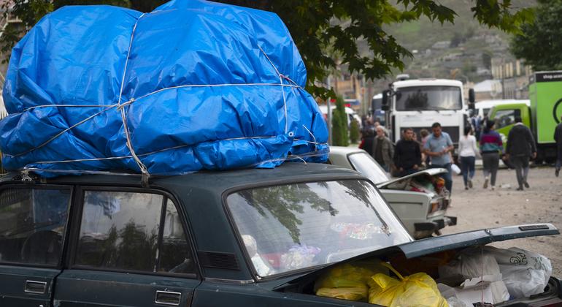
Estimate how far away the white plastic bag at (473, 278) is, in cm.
426.6
